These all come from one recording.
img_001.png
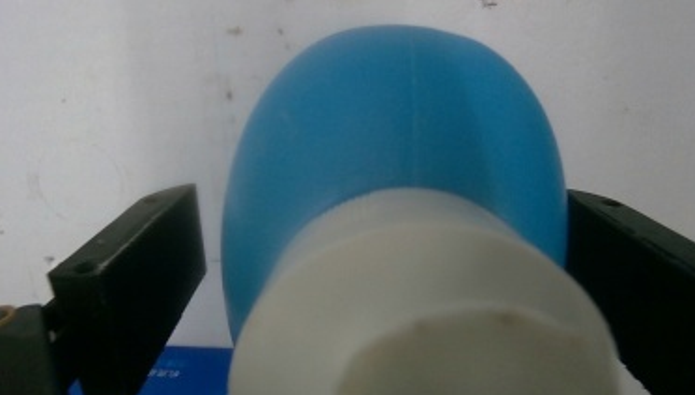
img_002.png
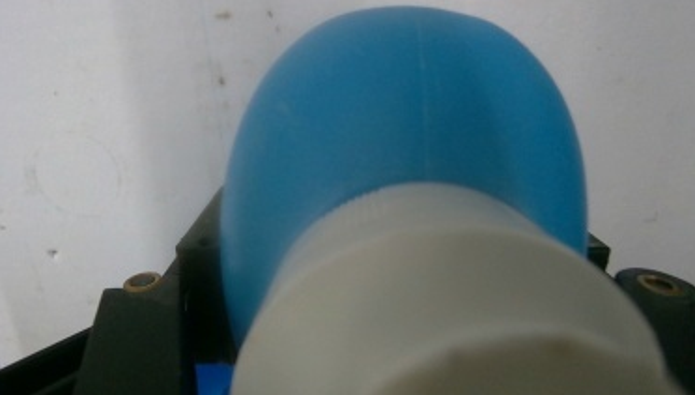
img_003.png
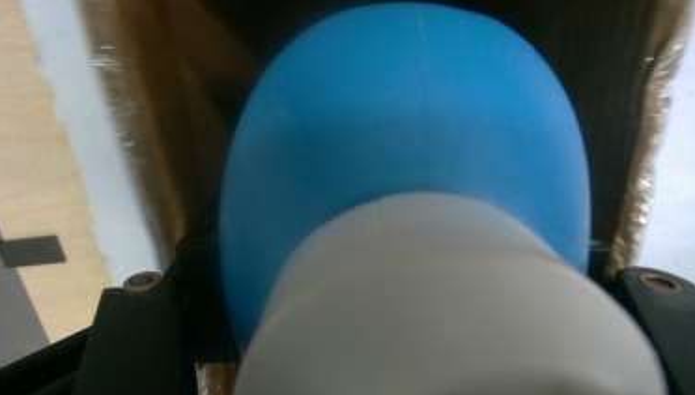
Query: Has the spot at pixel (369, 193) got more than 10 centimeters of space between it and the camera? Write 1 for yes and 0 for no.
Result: 0
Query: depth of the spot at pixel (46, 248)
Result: about 26.3 centimeters
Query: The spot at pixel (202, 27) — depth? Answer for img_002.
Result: about 19.8 centimeters
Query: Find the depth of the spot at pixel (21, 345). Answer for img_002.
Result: about 25.6 centimeters
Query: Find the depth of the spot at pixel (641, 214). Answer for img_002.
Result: about 22.9 centimeters
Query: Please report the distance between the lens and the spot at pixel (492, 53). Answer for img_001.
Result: about 19.9 centimeters
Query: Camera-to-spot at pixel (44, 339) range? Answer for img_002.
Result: about 25.5 centimeters
